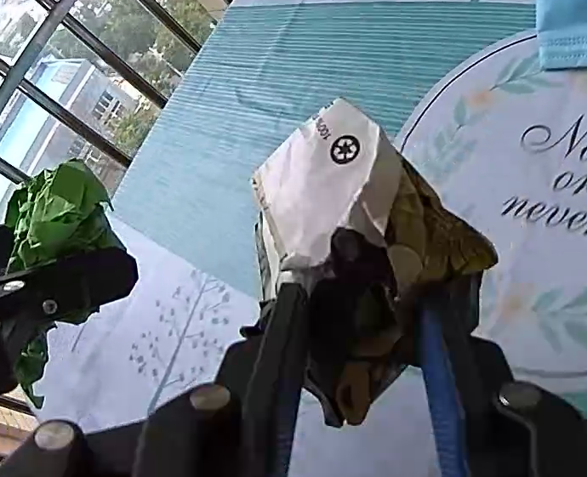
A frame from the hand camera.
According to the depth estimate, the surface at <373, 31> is 34.3 centimeters from the camera.
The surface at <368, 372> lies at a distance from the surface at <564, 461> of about 6.2 centimeters.
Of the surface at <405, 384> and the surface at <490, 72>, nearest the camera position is the surface at <405, 384>.
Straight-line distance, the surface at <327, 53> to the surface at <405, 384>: 24.1 centimeters.
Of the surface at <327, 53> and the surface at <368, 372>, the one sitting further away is the surface at <327, 53>.
